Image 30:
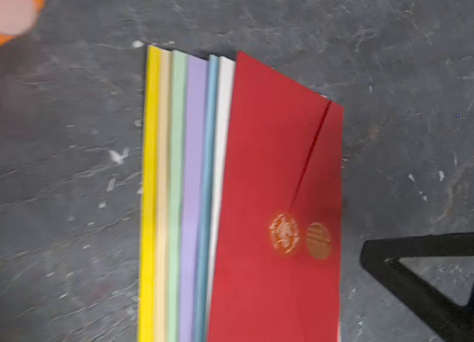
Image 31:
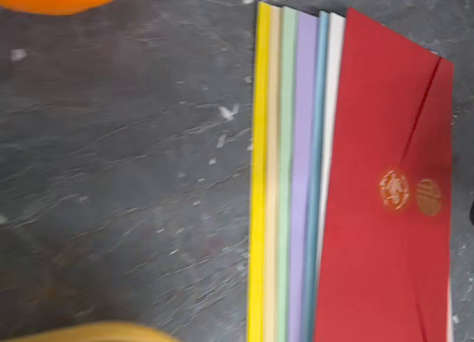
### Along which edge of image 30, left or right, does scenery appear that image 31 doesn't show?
Right

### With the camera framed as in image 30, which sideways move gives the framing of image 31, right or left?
Left

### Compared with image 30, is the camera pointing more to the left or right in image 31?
Left

